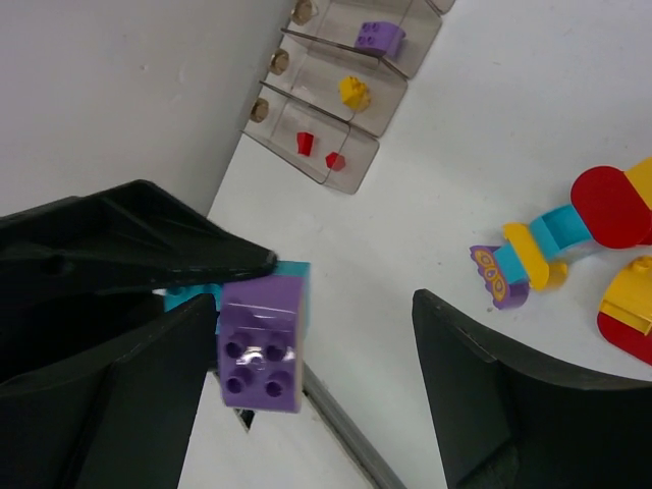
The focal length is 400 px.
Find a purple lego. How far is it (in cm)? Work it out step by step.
Pixel: (379, 38)
Edge pixels: (375, 53), (385, 22)
Span in the image = sqrt((385 - 375)^2 + (53 - 22)^2) = 33 px
Real span ≈ 3.8 cm
Distance from the camera = focal length * real span / span in the image = 400 * 3.8 / 33 = 46.1 cm
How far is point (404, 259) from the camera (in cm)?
45.7
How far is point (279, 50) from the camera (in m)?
0.604
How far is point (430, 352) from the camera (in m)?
0.125
